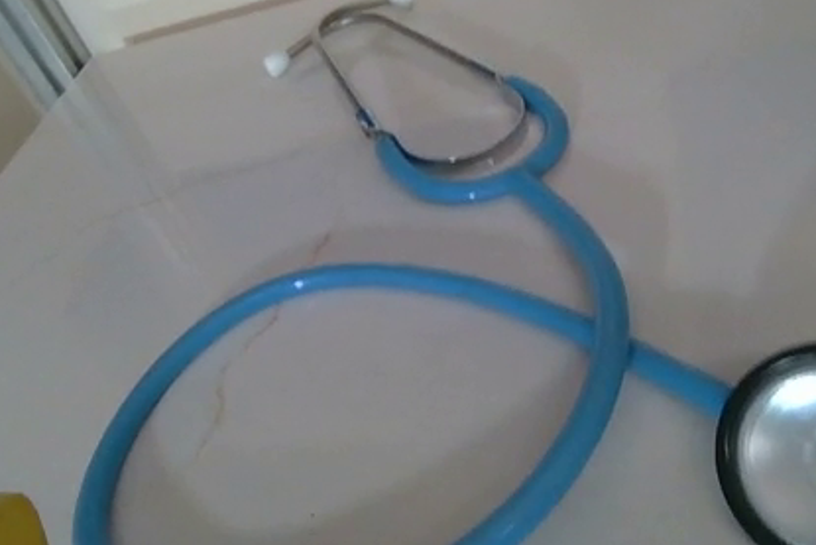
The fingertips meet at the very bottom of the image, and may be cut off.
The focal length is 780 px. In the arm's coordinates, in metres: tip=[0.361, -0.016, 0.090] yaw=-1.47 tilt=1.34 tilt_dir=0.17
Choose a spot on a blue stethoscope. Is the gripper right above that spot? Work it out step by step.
Blue stethoscope: at (378, 278)
Spot straight below the gripper: below the picture
Offset right in the picture ~ -0.035 m
Offset up in the picture ~ 0.130 m
Picture right, in the arm's axes = (cos(yaw), sin(yaw)) = (cos(-1.47), sin(-1.47)) = (0.101, -0.995)
Picture up, in the arm's axes = (-sin(yaw), cos(yaw)) = (0.995, 0.101)
Move = offset right * picture right + offset up * picture up = -0.035 * (0.101, -0.995) + 0.130 * (0.995, 0.101) = (0.126, 0.048) m
Goal = tip + move = (0.361, -0.016) + (0.126, 0.048) = (0.487, 0.032) m
Length of the move = sqrt(0.126**2 + 0.048**2) = 0.135 m
Lined up (within 0.02 m)? 0.135 >= 0.02, so no
